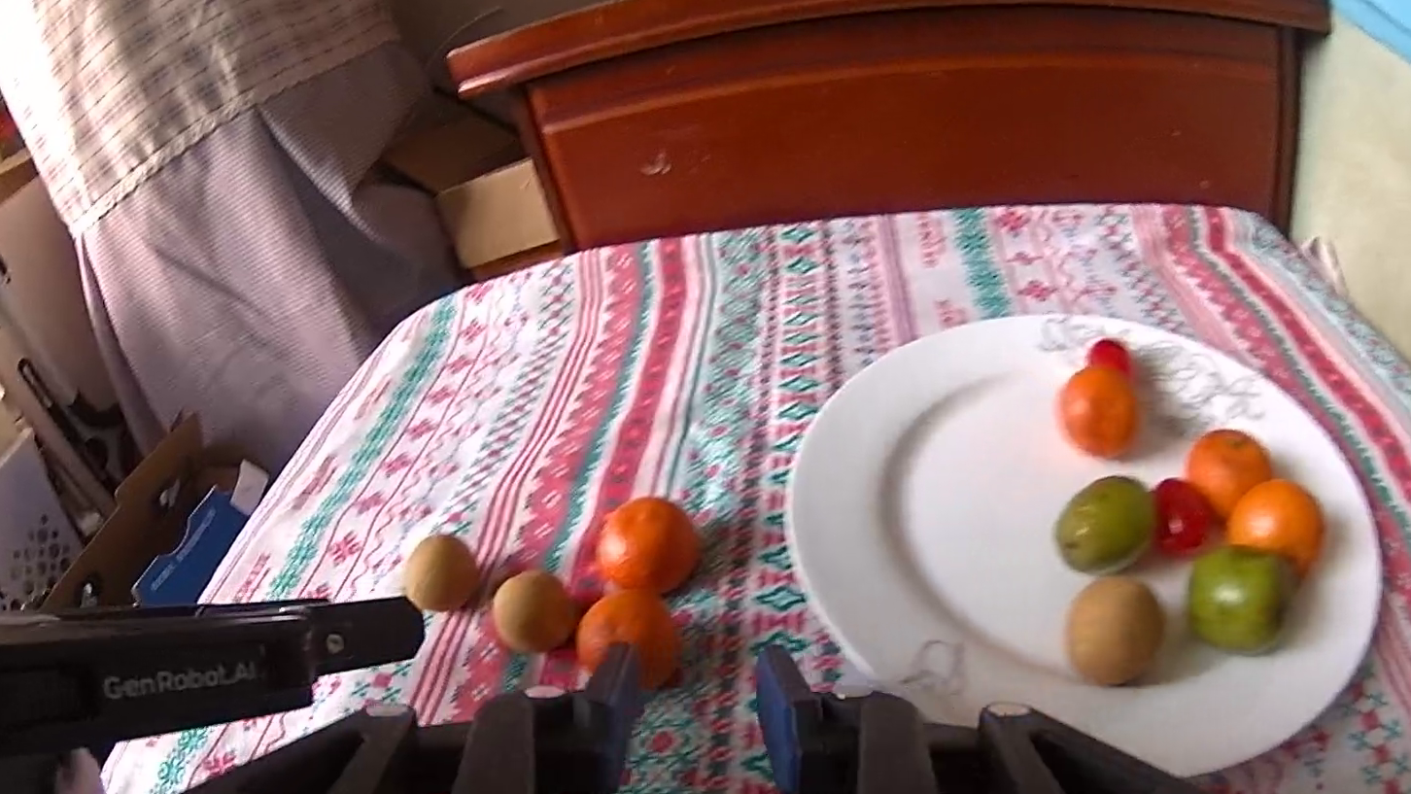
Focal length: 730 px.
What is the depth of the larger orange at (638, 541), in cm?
23.1
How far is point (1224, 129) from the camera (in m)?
0.28
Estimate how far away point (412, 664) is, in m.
0.23
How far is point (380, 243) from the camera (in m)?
0.52
